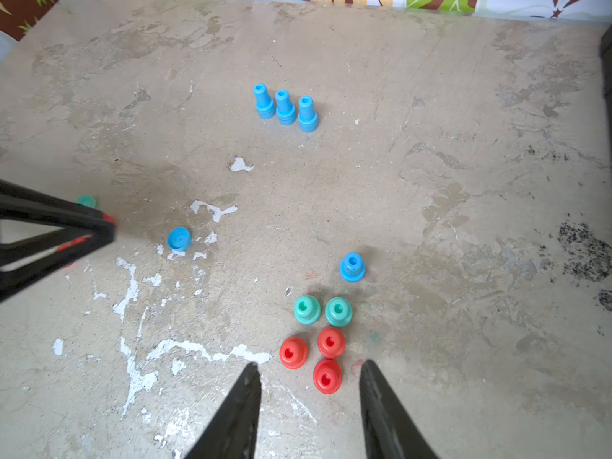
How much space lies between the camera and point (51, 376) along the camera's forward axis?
27.1 centimetres

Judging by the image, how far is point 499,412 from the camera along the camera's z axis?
0.216 meters

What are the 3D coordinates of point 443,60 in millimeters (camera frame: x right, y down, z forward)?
(197, -225, 366)

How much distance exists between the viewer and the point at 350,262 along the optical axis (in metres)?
0.251

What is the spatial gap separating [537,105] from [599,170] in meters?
0.098

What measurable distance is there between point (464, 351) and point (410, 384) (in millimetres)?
58

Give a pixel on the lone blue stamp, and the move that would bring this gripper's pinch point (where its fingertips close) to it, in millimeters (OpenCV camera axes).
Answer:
[352,267], offset (44, -16, 156)

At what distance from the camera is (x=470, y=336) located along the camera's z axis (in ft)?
0.783

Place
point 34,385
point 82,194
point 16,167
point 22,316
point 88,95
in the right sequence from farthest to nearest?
1. point 88,95
2. point 16,167
3. point 82,194
4. point 22,316
5. point 34,385

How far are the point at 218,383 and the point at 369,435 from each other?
8.28 inches

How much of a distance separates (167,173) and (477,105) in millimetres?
415

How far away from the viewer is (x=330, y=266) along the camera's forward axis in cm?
27.7

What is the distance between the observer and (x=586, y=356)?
0.730 ft

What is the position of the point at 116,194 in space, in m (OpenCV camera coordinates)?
(-0.253, -0.043, 0.346)

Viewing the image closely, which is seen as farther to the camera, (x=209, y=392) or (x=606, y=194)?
(x=606, y=194)

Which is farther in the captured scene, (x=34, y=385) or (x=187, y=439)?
(x=34, y=385)

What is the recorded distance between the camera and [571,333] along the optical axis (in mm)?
230

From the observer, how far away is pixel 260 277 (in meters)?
0.282
